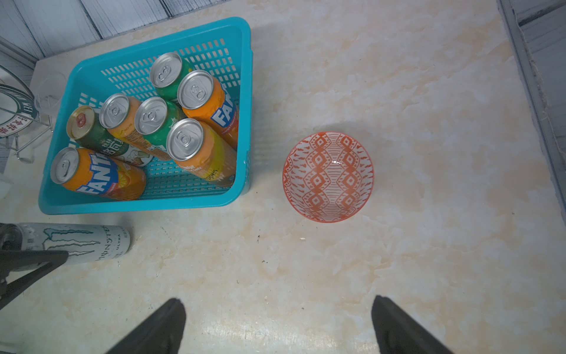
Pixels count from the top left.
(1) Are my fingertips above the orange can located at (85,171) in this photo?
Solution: No.
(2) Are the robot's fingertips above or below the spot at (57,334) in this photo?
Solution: Above.
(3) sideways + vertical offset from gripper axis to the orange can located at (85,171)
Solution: Left 28.5 cm; down 2.1 cm.
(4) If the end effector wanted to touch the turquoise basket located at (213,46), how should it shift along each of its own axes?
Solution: Left 11.0 cm; up 13.5 cm; forward 31.5 cm.
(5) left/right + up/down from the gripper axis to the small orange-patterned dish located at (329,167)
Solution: Right 7.3 cm; down 2.1 cm.
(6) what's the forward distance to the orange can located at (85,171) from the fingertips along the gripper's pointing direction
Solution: 20.3 cm.
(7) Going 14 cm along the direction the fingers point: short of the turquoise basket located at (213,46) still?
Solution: Yes.
